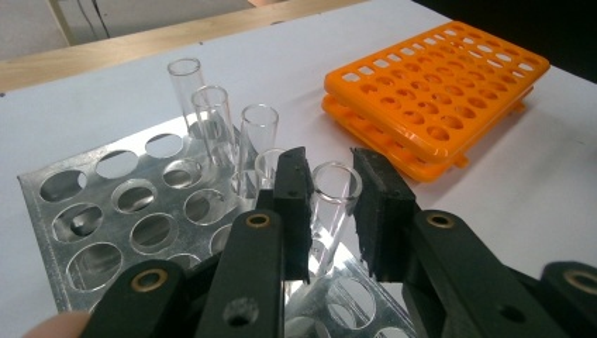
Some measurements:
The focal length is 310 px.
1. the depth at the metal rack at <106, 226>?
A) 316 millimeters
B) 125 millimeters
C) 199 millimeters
B
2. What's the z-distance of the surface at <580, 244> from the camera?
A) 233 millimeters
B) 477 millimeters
A
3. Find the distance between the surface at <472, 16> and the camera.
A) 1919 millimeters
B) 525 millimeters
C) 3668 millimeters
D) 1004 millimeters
D
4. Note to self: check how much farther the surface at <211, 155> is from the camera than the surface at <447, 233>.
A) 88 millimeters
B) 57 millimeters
A
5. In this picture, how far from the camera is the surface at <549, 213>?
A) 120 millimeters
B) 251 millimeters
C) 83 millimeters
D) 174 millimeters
B
